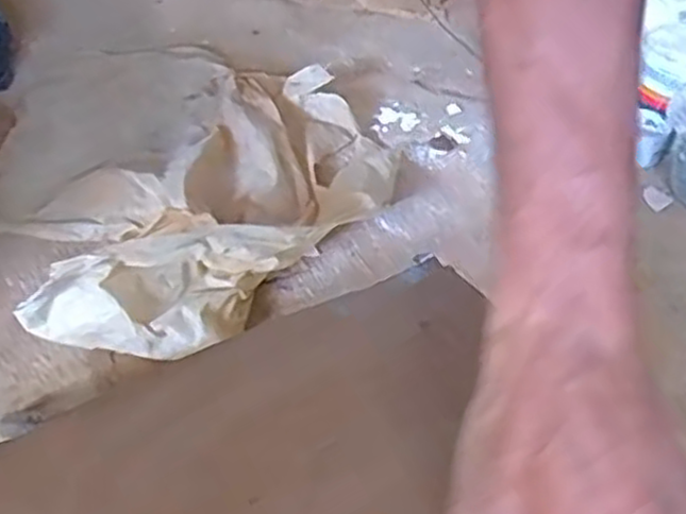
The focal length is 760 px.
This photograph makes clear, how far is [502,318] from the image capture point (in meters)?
0.33

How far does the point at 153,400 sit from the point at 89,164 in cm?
103.3

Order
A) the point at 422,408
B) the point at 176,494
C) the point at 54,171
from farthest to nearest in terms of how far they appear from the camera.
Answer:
the point at 54,171 > the point at 422,408 > the point at 176,494

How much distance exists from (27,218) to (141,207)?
0.633 feet

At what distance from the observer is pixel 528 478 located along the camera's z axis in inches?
11.53

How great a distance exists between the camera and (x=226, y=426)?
1.283 feet

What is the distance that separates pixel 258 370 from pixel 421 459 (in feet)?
0.33

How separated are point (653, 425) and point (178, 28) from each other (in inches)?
64.85

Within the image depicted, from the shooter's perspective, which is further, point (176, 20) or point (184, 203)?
point (176, 20)

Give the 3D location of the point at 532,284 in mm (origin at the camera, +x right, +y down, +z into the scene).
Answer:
(77, 11, 317)

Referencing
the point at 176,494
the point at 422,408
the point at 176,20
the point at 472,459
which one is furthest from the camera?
the point at 176,20

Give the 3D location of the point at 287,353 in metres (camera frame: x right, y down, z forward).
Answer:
(-0.032, 0.054, 0.432)

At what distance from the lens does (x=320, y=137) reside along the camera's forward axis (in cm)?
142.2

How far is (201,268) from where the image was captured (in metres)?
1.01

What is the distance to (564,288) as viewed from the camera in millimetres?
313

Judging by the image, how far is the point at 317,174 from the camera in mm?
1310

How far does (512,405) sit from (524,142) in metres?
0.11

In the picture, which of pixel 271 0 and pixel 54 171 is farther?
pixel 271 0

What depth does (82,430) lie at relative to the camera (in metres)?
0.38

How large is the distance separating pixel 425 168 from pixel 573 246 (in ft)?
3.54

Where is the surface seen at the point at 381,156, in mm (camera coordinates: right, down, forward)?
(68, -179, 1344)

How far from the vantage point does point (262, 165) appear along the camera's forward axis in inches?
50.62
